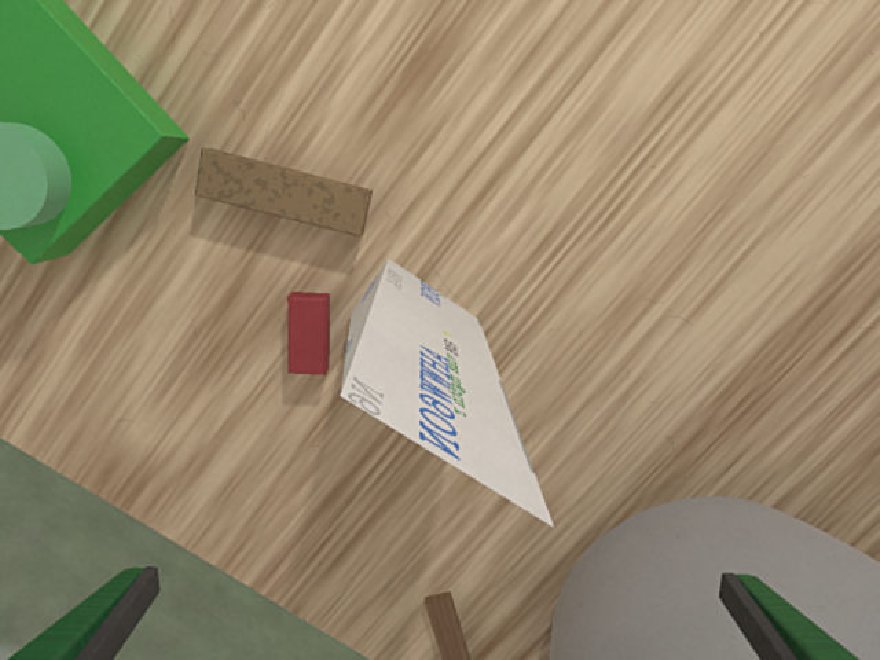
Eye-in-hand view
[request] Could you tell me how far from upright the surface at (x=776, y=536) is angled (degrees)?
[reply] 10 deg
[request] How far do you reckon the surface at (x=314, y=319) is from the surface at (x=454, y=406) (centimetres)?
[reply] 14 cm
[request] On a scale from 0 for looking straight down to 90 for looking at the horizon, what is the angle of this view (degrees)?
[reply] 16 deg
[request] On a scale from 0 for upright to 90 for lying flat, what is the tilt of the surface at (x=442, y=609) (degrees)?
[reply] 90 deg
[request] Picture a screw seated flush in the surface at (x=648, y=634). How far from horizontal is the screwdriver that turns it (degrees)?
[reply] 7 deg
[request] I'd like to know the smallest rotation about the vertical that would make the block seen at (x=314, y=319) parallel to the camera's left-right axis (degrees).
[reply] 87 deg
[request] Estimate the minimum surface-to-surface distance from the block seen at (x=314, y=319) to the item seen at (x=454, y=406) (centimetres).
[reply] 1 cm
